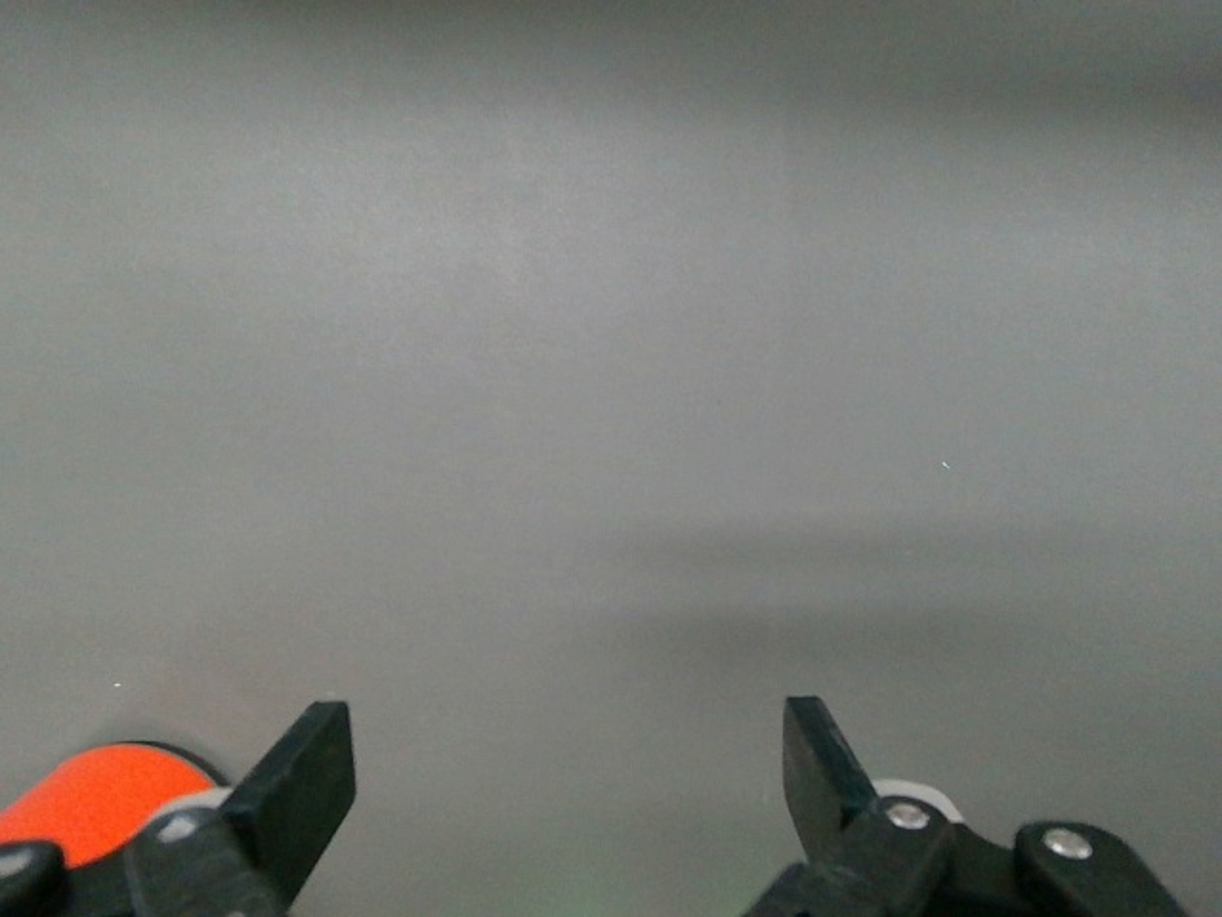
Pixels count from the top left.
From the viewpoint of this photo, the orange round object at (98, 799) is 60.4 cm away.
